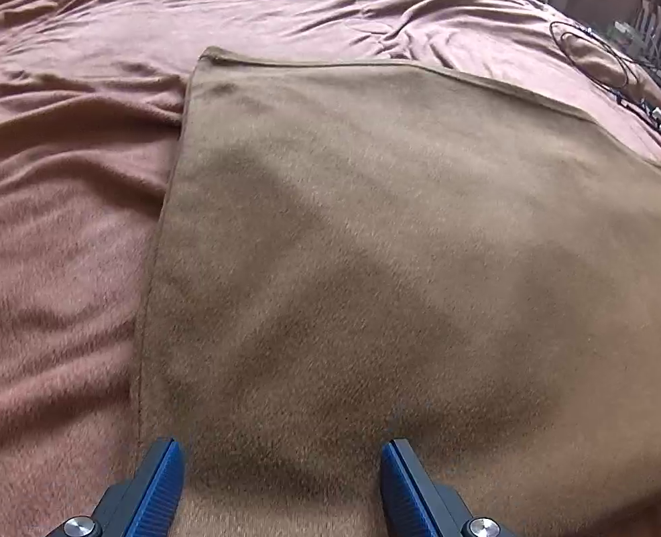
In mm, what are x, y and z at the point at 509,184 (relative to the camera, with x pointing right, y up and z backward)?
(101, 50, -215)

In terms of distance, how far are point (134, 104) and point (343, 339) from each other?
0.607 feet

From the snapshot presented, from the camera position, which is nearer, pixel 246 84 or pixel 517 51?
pixel 246 84

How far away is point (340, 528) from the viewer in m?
0.098

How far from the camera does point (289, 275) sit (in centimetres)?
14.7

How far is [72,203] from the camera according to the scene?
0.553ft

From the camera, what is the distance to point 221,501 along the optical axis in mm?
99

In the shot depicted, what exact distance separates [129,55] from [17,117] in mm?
127

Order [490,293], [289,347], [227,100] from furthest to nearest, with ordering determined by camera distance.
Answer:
[227,100] → [490,293] → [289,347]

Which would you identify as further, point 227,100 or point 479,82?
point 479,82

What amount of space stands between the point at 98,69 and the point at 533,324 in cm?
33.8

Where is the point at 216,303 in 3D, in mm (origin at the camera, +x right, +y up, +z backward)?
(-38, -11, -136)

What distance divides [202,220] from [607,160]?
319 millimetres

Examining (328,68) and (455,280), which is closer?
(455,280)

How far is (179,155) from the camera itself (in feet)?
0.595

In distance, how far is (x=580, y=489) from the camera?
0.113 meters

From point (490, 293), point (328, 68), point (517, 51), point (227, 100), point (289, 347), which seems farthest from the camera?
point (517, 51)

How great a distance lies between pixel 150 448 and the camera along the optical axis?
9.5 centimetres

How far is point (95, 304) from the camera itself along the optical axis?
0.140 m

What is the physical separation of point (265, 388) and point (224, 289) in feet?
0.130

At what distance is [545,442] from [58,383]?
175mm

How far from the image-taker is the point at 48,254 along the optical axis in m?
0.149

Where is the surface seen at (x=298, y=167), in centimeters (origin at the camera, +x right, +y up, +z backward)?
(-1.3, 4.6, -18.4)
